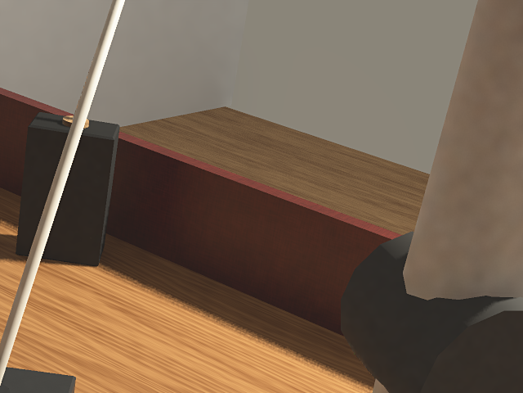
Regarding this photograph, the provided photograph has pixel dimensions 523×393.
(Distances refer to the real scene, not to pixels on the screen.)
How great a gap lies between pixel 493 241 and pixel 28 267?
1.136 ft

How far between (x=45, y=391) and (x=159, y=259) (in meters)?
0.34

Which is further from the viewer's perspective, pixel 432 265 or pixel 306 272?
pixel 306 272

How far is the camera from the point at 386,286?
1.922 ft

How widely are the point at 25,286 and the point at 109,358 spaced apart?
153mm

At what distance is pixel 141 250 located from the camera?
1.06m

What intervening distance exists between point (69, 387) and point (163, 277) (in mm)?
284

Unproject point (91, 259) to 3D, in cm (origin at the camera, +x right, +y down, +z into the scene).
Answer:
(-17.4, 6.4, 99.8)

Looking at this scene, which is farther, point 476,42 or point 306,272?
point 306,272

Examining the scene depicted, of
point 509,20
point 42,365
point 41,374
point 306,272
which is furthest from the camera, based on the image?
point 306,272

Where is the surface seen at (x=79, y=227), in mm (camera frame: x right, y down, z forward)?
(-184, 31, 986)

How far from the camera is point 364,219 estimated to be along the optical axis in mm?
4069

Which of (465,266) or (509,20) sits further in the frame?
(465,266)

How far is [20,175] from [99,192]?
20.7 centimetres

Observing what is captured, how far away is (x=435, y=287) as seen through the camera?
0.55 meters

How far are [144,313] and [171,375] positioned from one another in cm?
11.1

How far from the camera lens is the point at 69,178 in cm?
96.9

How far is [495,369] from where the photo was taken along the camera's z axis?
54.0cm

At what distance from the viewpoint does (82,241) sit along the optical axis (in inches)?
39.04

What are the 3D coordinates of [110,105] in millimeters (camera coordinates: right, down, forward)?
(-712, -431, 4610)

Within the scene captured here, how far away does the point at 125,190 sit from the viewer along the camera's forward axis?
3.485ft

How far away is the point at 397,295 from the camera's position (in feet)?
1.88

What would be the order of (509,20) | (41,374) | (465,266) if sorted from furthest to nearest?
(41,374) > (465,266) > (509,20)
